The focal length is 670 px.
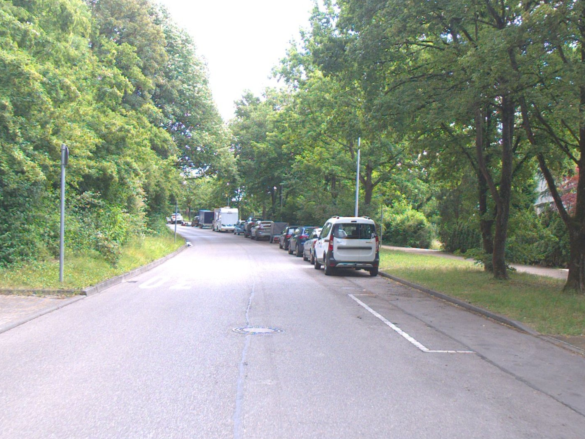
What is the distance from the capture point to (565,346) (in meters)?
8.90

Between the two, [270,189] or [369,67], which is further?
[270,189]

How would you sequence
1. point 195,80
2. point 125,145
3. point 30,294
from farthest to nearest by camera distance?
1. point 195,80
2. point 125,145
3. point 30,294

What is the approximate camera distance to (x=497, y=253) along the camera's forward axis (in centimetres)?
1711

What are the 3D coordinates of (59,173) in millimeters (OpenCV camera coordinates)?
(-5922, -1110, 16887)

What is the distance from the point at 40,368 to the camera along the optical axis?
6.76 m

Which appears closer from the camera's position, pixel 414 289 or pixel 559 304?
pixel 559 304

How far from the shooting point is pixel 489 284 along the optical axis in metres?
16.1

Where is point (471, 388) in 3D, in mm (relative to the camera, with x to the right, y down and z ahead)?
(1723, 1555, 6484)

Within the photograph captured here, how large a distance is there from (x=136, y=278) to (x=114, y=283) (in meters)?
2.52

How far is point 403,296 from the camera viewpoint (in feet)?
49.6

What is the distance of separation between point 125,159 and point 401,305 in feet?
37.2

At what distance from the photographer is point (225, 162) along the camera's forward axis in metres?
49.5

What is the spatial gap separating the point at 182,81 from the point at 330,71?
34.6 meters

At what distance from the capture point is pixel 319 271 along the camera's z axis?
23295 millimetres

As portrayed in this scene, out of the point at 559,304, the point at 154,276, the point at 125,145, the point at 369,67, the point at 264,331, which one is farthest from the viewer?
the point at 125,145

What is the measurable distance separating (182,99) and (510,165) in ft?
103

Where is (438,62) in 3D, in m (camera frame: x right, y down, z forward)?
(3.16, -3.24, 14.61)

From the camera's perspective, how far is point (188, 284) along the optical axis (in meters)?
17.2

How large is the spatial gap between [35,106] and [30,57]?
5.52 ft

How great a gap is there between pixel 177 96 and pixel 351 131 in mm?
30602

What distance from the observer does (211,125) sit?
5300 centimetres

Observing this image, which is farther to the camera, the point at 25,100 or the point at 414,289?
the point at 414,289
